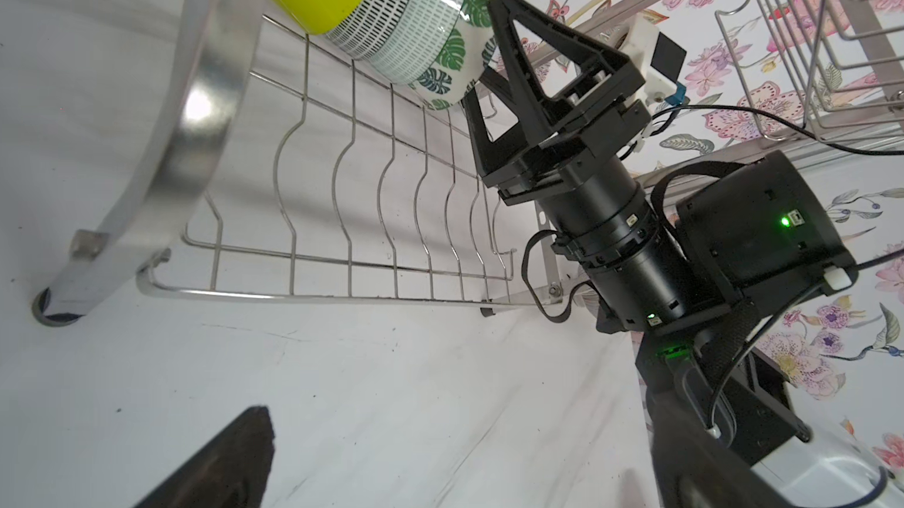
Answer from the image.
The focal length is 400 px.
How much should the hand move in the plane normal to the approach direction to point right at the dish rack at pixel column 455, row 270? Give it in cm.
Left 0.4 centimetres and down 13.2 centimetres
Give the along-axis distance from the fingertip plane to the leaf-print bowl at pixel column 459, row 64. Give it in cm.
19.5 centimetres
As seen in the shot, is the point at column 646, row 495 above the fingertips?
No
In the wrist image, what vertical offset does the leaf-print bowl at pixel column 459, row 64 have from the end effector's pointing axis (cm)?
Up 5.1 centimetres
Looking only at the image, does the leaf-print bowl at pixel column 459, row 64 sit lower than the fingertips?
No
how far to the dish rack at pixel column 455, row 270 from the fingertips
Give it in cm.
28.2 centimetres
